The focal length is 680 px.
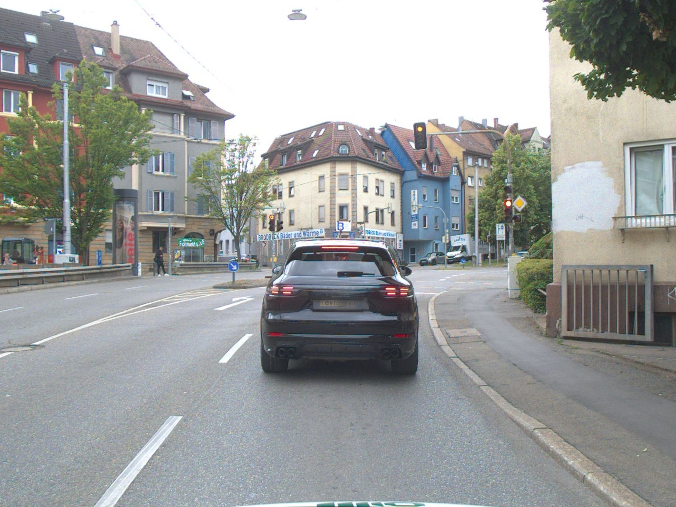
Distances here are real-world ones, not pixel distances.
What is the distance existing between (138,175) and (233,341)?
49770 millimetres

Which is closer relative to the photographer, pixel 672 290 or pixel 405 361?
pixel 405 361

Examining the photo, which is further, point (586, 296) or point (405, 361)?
point (586, 296)

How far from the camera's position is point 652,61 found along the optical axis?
247 inches

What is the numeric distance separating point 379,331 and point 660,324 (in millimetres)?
5372

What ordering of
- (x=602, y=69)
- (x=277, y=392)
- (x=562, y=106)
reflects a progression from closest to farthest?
(x=602, y=69) → (x=277, y=392) → (x=562, y=106)

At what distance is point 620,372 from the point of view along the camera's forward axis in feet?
25.7

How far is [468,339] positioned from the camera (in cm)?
1141

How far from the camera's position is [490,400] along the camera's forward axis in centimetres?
716

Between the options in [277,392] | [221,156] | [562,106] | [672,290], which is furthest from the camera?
[221,156]

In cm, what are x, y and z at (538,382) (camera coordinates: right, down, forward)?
(230, 140, 784)

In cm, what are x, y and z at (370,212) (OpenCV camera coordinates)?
(343, -413, 7192)

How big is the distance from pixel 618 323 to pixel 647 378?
352 centimetres

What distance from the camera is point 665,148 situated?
10.6 m

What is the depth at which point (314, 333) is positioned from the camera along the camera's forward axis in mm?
7772

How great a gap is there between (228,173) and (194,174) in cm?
397

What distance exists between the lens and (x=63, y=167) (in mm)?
34401

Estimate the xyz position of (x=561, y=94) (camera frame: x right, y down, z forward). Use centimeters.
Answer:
(371, -251, 1131)

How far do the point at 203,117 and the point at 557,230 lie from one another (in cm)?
5466

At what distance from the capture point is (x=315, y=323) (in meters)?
7.67

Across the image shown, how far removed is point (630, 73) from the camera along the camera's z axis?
6.66 m

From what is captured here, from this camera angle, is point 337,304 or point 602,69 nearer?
point 602,69

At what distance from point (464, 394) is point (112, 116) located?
96.2 feet
